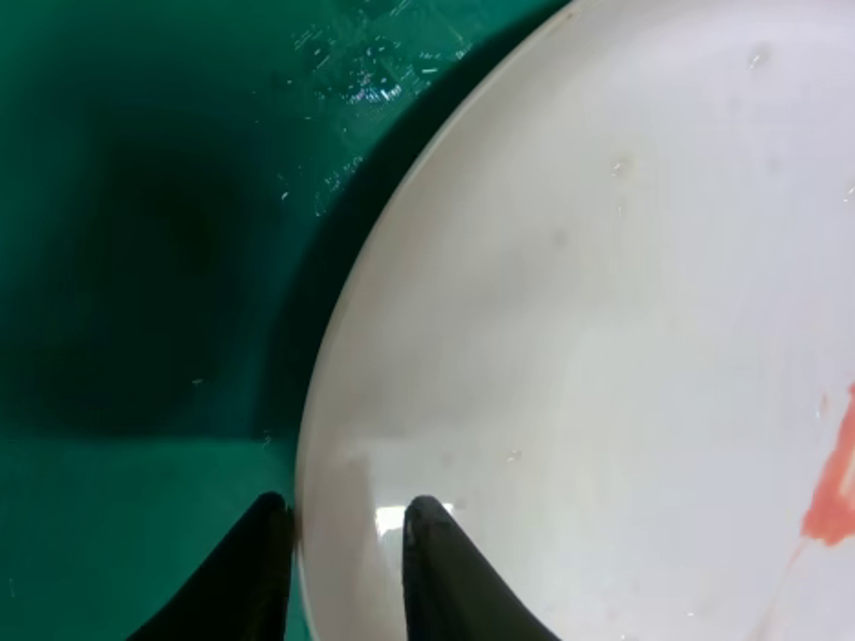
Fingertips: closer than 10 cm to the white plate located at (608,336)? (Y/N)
Y.
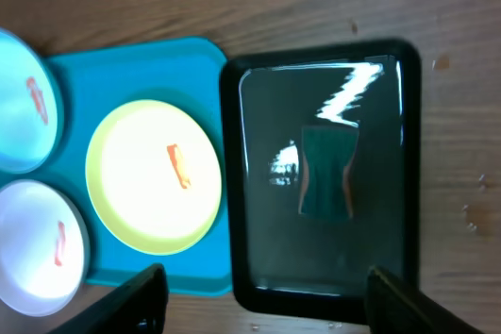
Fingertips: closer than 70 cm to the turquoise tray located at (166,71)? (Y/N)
Y.
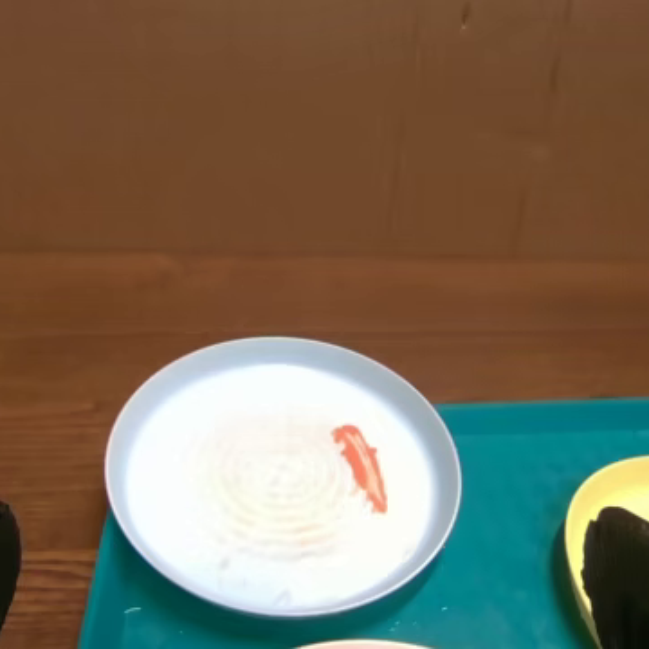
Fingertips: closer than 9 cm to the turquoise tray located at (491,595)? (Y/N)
N.
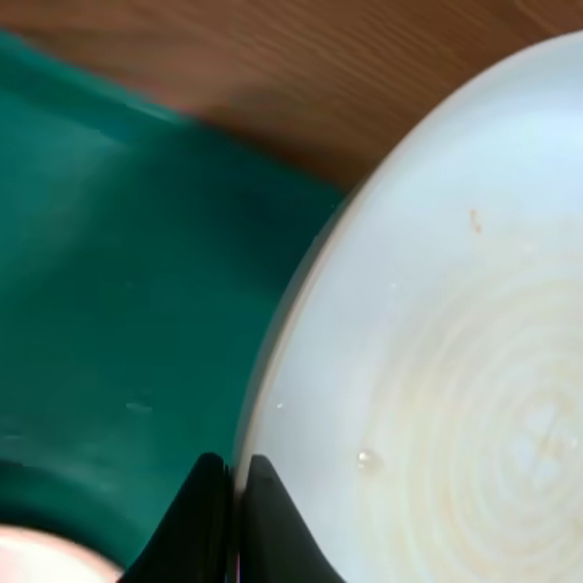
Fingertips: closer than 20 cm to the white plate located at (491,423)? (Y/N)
Y.
